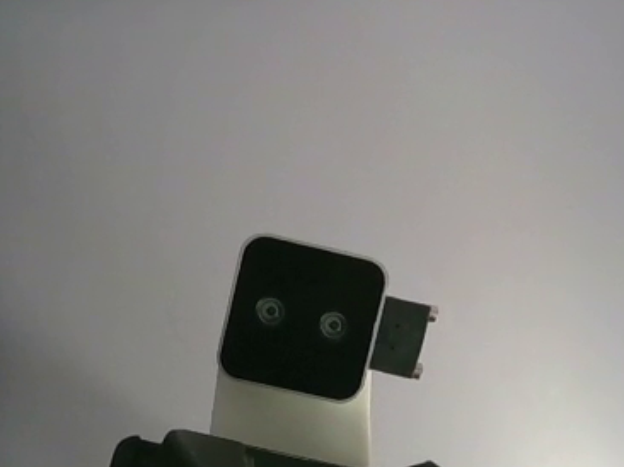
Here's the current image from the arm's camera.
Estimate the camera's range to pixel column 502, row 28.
0.812 metres
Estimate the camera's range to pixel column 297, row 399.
0.187 metres
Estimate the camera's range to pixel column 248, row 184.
0.780 metres
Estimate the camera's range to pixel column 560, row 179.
0.788 metres
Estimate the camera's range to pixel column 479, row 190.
0.784 metres
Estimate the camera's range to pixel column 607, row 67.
0.808 metres
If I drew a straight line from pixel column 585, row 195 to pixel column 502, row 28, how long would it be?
0.220 metres
